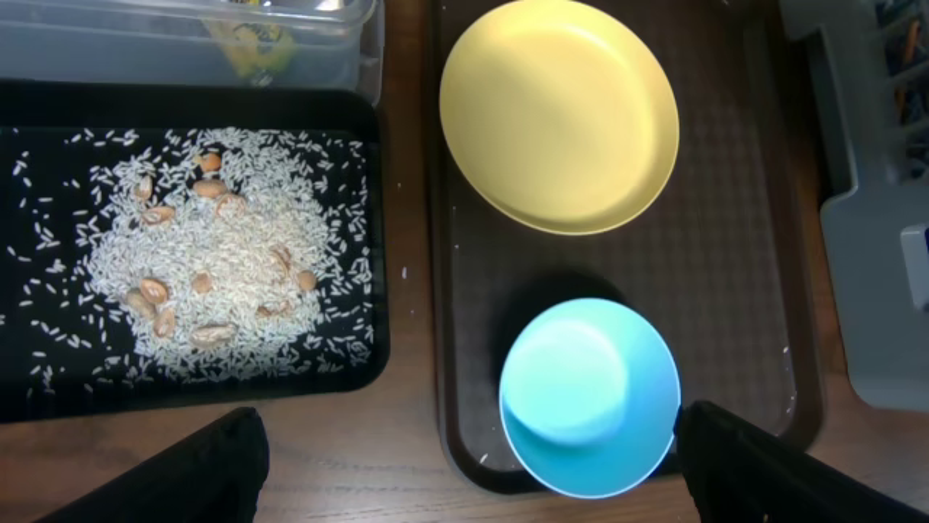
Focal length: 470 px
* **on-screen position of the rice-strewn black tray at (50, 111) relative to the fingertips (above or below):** Above.
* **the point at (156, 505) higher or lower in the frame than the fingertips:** Lower.
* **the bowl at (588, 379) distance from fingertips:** 0.252 m.
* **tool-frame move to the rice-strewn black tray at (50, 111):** 0.252 m to the left; 0.030 m up; 0.222 m forward.
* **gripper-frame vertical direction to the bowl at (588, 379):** Down.
